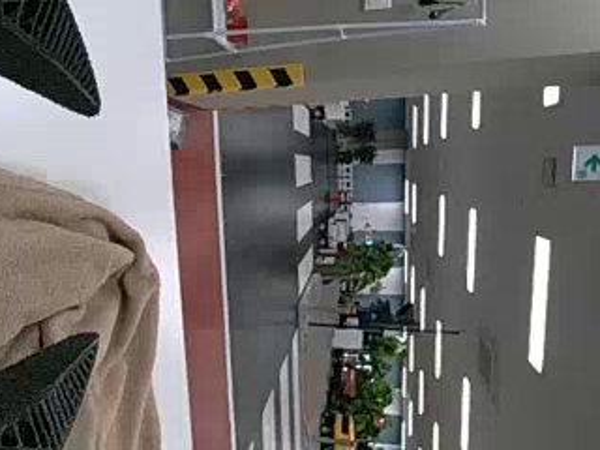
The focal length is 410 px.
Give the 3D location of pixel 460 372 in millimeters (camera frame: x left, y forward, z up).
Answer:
(-2715, 7157, -2509)

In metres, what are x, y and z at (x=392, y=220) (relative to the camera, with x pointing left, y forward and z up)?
(-2.608, 11.815, 0.137)

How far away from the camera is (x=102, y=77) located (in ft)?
1.448

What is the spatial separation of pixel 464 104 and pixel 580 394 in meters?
4.837

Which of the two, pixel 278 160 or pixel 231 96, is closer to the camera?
pixel 231 96

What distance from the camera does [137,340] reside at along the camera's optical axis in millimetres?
474

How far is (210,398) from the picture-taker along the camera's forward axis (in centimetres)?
294.0

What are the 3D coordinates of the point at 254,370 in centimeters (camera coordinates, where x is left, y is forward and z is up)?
(47.6, 415.0, -149.3)

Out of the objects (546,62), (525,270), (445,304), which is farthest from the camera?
(445,304)

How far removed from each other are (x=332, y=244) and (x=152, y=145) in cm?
939.8

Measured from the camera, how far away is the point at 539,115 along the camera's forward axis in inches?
156.98

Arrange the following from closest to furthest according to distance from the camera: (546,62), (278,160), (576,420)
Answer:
1. (546,62)
2. (576,420)
3. (278,160)

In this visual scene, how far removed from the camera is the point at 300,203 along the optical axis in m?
7.402

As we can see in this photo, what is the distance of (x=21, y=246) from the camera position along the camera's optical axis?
0.278m

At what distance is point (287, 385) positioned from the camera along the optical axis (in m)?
5.977

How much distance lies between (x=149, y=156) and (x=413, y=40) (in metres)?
1.731

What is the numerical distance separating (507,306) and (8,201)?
5.394 metres

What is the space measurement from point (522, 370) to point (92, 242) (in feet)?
16.505

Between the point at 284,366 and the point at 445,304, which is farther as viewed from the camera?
the point at 445,304

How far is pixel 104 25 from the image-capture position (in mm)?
446

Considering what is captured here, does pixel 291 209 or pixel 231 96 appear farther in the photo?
pixel 291 209

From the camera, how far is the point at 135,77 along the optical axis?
1.664 ft

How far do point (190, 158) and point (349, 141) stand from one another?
10062 mm
